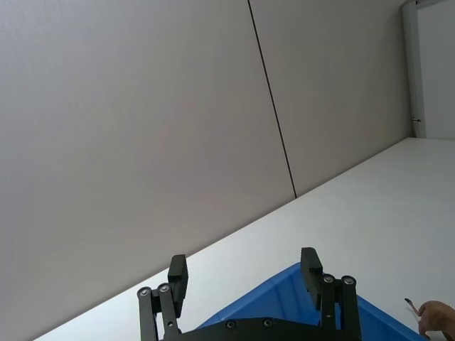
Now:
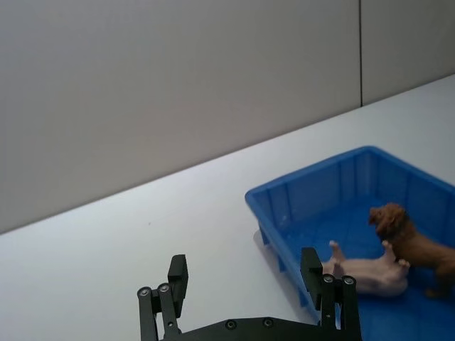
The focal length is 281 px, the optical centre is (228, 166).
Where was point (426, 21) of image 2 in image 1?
[334, 119]
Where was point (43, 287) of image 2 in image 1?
out of view
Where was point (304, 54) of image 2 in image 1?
[233, 158]
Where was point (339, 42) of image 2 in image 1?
[264, 144]
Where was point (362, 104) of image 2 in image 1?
[296, 196]
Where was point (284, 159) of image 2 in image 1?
[226, 270]
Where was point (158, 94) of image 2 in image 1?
[84, 217]
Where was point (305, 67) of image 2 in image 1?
[236, 169]
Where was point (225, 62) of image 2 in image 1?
[154, 176]
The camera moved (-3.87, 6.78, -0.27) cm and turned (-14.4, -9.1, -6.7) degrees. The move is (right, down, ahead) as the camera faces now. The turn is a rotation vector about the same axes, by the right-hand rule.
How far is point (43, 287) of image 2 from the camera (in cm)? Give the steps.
Same point in image 1: out of view, so can't triangulate
Depth by eye ~ 35.1 cm
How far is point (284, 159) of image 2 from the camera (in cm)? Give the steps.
Same point in image 1: (226, 270)
Lens distortion: small
Corrected for the turn = (226, 270) rotated by (14.4, 9.1, 6.7) degrees = (262, 197)
Shift in y = 197 - 159 = 38 px
Pixels from centre = 197 - 166 = 31 px
Depth = (focal length * move down - pixels from centre * move ahead) / shift = (281 * 6.78 - 31 * (-0.27)) / 38 = (1905.18 - (-8.37)) / 38 = 1913.55 / 38 = 50.4 cm
